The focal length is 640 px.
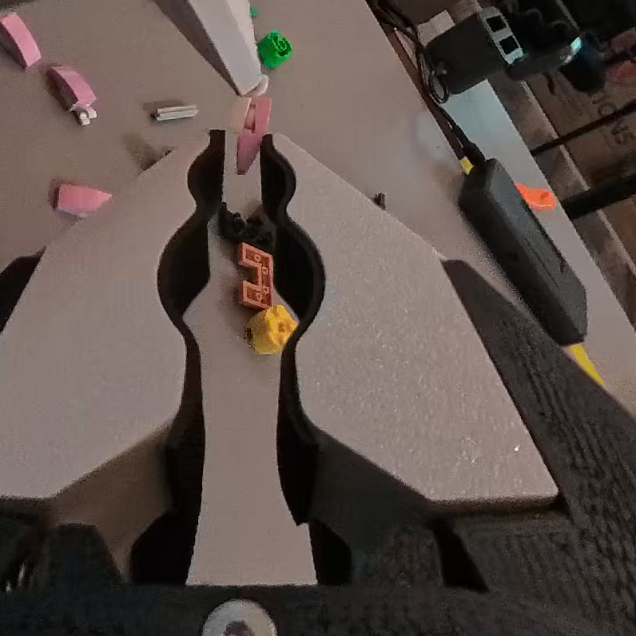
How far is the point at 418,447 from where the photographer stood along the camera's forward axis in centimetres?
7.5

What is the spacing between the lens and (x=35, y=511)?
0.215 feet

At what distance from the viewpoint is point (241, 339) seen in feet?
0.76

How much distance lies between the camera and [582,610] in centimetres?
6.5

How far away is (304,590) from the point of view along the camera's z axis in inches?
2.33

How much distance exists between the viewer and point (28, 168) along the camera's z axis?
18.0 centimetres

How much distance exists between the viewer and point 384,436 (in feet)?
0.25
